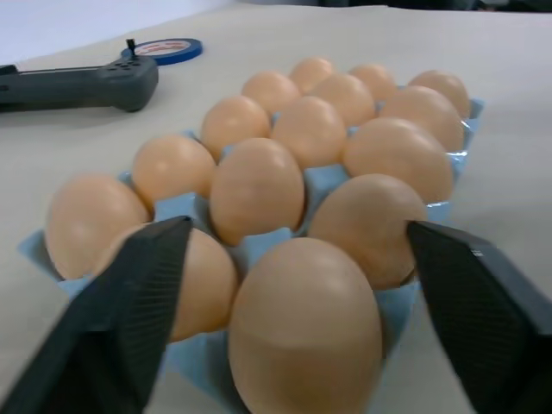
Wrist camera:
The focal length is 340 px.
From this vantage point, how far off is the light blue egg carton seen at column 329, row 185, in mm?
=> 145
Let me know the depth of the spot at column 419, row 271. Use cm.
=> 9.7
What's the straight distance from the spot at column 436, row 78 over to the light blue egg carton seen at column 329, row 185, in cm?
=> 13.3
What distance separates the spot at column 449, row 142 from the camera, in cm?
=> 18.0
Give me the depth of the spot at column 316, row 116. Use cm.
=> 16.8
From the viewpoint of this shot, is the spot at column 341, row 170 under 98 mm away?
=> no
